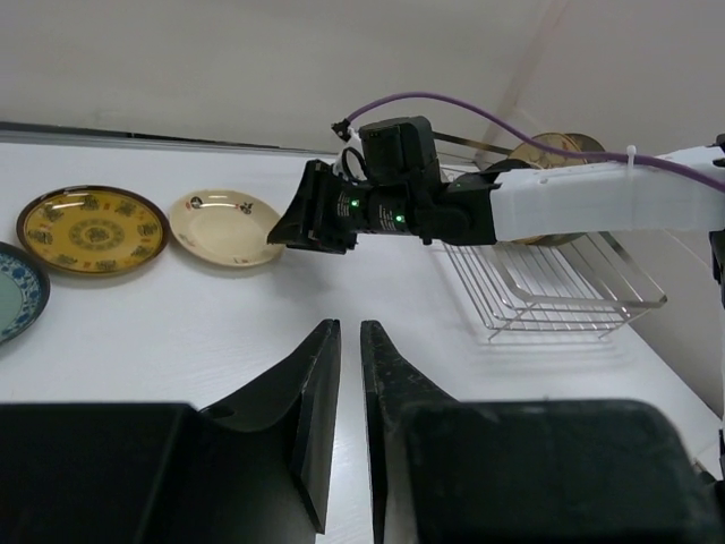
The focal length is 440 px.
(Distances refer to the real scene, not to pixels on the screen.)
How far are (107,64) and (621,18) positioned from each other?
2.701 feet

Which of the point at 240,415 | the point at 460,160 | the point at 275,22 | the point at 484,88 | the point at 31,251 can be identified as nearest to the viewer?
the point at 240,415

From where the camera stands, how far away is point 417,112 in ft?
2.925

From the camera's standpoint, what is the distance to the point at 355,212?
47.2cm

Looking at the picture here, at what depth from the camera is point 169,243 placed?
20.71 inches

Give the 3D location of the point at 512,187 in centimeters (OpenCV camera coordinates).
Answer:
(12.9, -8.0, 38.9)

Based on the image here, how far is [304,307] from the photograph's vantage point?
1.739 feet

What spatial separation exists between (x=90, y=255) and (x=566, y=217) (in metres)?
0.476

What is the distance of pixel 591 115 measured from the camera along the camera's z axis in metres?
0.830

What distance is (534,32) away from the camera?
875mm

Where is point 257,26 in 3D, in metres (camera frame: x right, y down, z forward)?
(-0.156, -0.365, 0.636)

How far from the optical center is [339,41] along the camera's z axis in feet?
2.324

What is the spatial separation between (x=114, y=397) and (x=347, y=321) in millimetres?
257

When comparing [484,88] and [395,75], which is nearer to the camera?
[395,75]

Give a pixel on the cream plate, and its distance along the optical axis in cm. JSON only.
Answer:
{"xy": [227, 227], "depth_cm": 57.7}

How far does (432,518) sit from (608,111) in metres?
0.946

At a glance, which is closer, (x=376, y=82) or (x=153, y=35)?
(x=153, y=35)

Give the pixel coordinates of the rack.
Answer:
(555, 289)

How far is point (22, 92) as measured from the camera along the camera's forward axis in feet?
1.851
